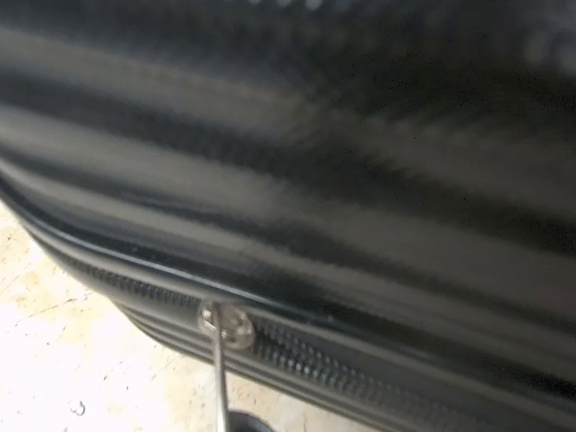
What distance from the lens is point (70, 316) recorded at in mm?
227

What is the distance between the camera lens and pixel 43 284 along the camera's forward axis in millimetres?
232

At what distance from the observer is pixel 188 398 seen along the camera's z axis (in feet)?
0.708

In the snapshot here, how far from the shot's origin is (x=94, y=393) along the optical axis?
8.38 inches

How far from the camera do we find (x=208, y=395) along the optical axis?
0.712 ft

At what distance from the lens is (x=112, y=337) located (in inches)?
8.83

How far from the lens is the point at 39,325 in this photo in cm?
22.3
